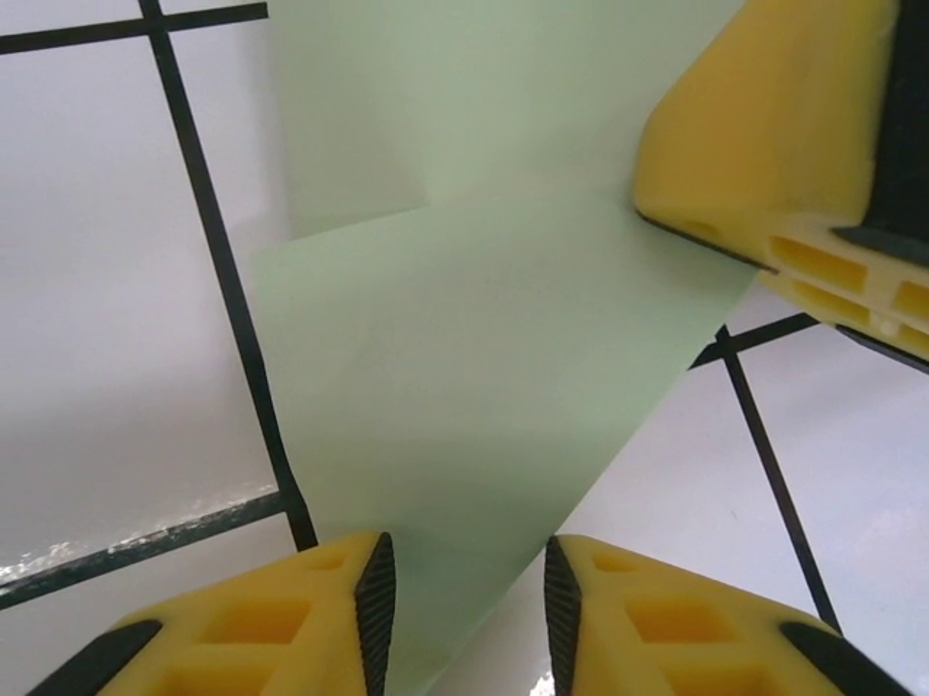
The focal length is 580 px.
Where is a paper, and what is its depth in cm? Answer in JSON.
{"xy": [469, 347], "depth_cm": 11.6}
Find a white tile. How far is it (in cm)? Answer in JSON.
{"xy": [844, 409], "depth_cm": 13.6}
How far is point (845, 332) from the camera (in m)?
0.09
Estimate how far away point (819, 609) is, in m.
0.13
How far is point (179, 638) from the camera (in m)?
0.06
